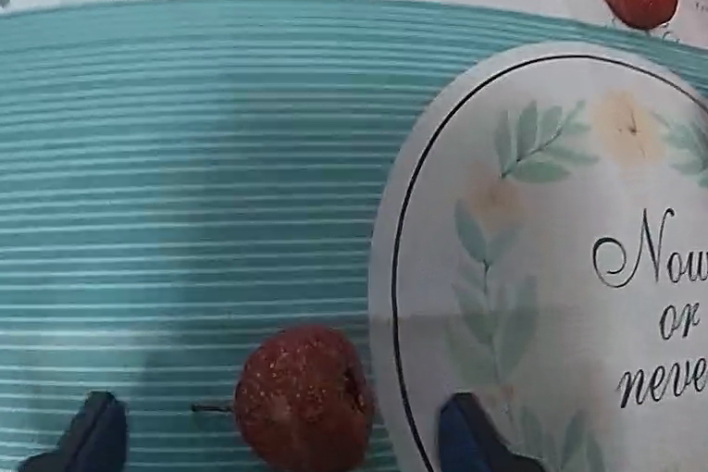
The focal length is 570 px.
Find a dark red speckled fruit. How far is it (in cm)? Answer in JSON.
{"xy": [305, 409], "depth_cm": 11.2}
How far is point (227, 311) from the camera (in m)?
0.147
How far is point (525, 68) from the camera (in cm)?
17.7
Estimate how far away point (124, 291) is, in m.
0.148
